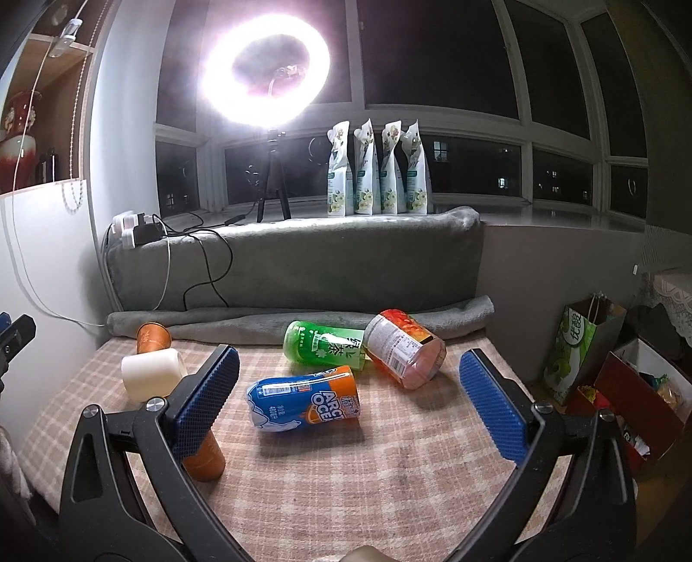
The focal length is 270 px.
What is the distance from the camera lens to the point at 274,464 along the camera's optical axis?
0.224 meters

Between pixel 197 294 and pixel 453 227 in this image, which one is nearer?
pixel 453 227

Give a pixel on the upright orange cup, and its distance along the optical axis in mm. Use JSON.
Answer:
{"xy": [203, 458], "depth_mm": 183}

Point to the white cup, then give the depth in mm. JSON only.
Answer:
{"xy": [152, 373], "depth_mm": 276}

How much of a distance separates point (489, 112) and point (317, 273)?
1260mm

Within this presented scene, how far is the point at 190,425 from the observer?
6.5 centimetres

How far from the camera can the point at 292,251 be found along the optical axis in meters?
0.450

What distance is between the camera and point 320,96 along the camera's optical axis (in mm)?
1010

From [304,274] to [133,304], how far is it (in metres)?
0.446

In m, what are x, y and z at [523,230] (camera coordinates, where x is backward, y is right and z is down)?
(-0.436, 0.345, -0.084)

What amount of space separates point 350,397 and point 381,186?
0.482 meters

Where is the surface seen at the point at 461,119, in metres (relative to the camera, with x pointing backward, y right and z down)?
(-1.036, 0.541, -0.732)

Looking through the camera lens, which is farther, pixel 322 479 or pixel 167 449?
pixel 322 479

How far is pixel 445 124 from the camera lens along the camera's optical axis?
3.436 feet

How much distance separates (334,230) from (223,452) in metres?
0.368

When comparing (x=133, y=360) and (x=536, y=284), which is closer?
(x=133, y=360)

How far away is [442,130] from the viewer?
1065 millimetres

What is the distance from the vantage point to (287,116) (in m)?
0.466

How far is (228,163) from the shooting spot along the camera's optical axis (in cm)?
112.7
